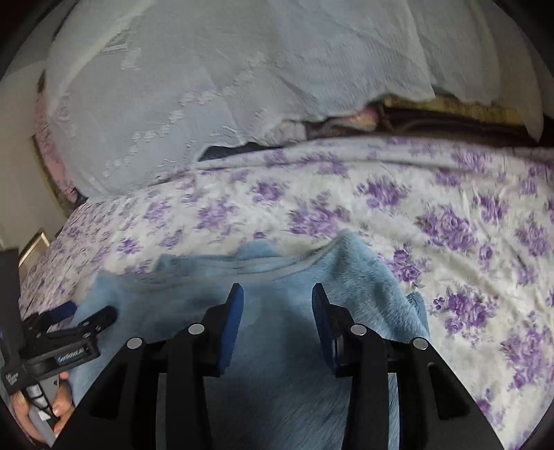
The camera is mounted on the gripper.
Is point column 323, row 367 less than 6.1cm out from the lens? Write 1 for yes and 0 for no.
0
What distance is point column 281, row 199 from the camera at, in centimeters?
29.2cm
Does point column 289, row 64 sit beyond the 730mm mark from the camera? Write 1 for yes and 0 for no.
0
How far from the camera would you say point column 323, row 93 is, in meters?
0.353m
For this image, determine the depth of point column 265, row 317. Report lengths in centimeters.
13.7cm
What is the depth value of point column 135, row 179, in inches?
24.8in
